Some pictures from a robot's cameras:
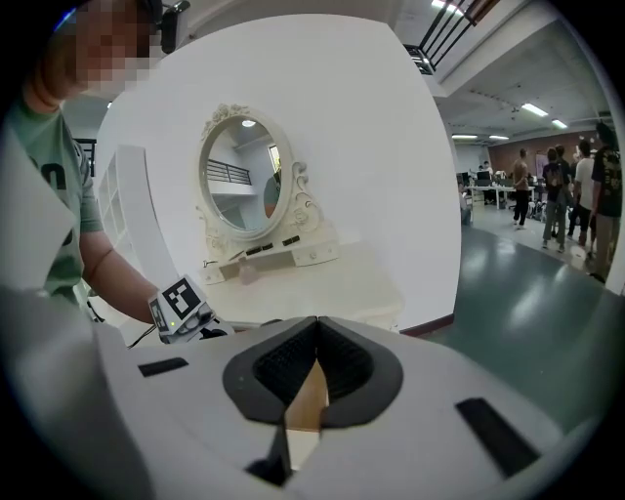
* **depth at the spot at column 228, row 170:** 68.3 centimeters.
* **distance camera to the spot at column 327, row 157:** 59.2 centimeters.
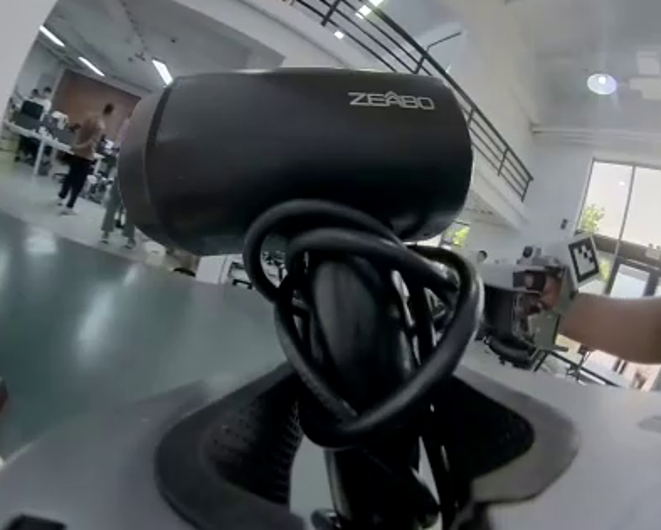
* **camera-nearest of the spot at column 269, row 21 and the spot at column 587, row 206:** The spot at column 269, row 21.
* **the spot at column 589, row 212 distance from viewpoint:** 371.3 centimeters.
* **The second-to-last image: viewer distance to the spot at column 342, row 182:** 61.7 centimeters.
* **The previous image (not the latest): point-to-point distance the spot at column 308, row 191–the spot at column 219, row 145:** 59.8 centimeters.
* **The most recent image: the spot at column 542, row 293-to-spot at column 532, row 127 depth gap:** 412.2 centimeters.
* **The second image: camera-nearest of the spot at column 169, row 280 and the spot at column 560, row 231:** The spot at column 169, row 280.
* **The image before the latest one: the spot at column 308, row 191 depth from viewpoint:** 63.2 centimeters.
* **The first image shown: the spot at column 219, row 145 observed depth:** 64.3 centimeters.
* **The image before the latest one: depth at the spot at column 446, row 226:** 62.2 centimeters.
